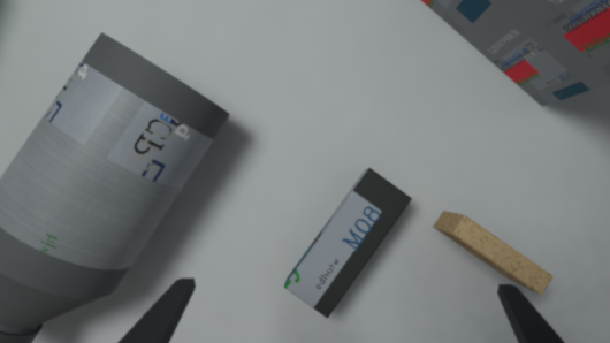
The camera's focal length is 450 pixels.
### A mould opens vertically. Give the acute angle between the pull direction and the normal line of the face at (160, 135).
approx. 39°

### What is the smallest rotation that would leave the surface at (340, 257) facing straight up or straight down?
approx. 0°

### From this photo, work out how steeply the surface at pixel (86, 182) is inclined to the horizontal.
approx. 16°

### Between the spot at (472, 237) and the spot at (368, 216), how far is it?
approx. 2 inches

